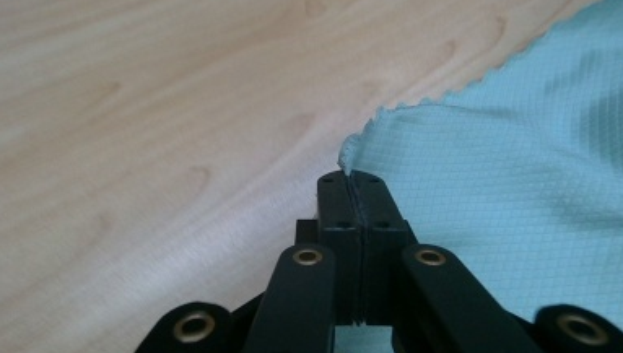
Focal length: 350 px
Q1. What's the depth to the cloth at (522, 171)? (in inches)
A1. Approximately 5.2 inches

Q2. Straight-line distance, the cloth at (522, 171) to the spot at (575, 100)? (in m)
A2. Approximately 0.057 meters

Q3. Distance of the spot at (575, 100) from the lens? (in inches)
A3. Approximately 6.2 inches

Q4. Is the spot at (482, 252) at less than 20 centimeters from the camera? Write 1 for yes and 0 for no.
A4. 1

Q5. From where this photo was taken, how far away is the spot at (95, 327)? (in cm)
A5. Approximately 12.1 centimeters

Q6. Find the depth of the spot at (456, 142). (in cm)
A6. Approximately 14.0 centimeters

